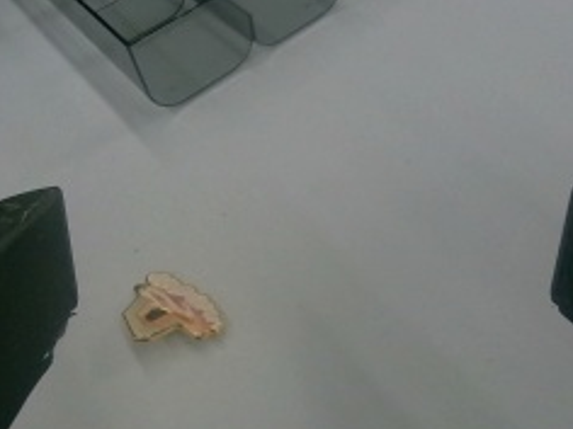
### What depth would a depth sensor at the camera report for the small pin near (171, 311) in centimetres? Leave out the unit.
18.7

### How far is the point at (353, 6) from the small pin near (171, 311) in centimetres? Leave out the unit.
19.1

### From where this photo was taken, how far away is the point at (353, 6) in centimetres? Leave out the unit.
28.3

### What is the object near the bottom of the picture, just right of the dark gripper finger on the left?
It is a small gold and pink ornament that looks like a decorative pin.

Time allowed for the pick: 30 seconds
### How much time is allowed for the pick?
30 seconds

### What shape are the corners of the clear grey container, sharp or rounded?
The container's lower corners are rounded.

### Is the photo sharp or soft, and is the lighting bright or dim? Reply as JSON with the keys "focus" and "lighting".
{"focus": "soft", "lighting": "dim"}

